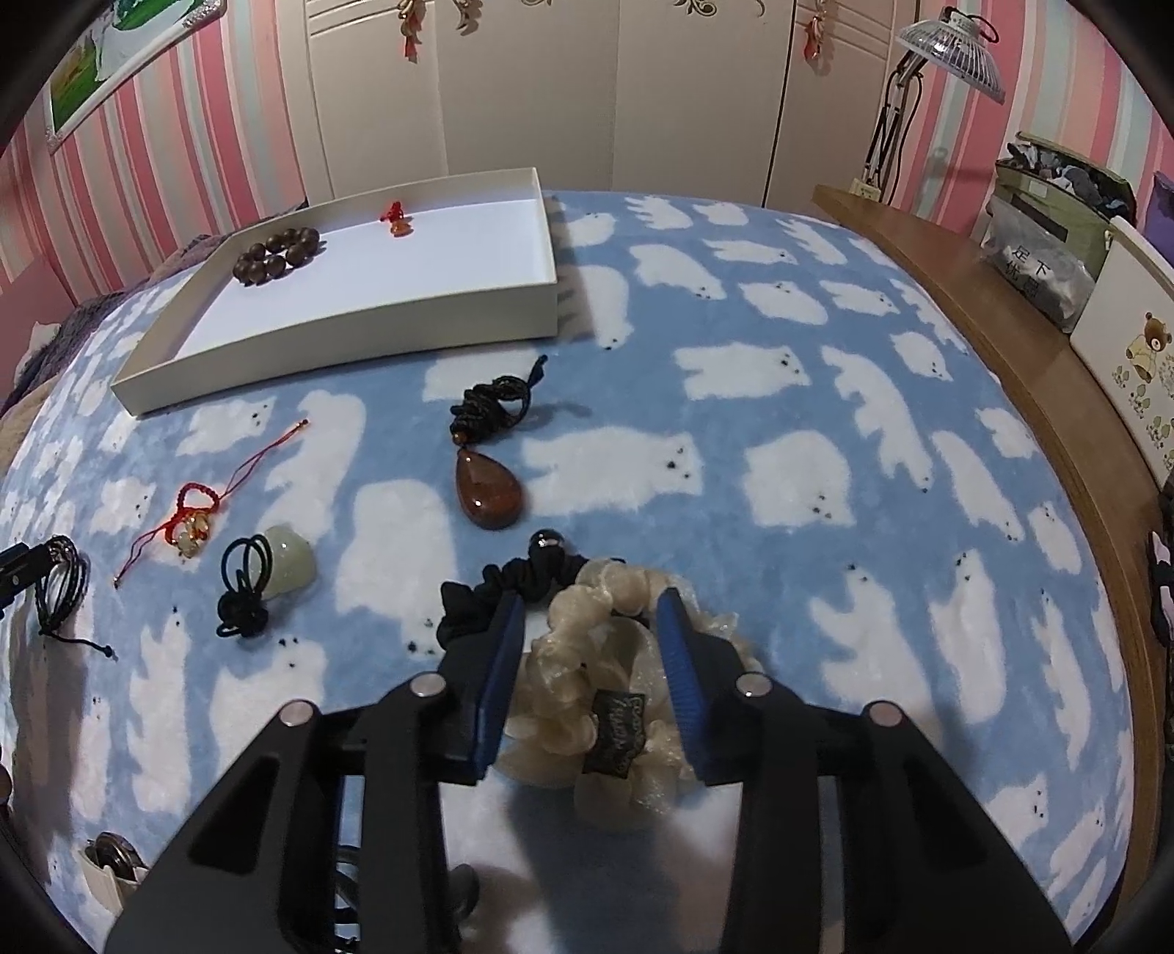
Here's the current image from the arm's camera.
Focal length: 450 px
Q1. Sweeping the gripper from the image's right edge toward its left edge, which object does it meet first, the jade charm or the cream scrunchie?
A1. the cream scrunchie

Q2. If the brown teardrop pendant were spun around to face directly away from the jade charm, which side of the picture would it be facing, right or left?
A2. right

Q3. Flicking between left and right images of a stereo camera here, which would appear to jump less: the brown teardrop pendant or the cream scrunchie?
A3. the brown teardrop pendant

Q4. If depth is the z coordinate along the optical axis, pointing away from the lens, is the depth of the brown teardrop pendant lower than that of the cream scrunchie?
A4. no

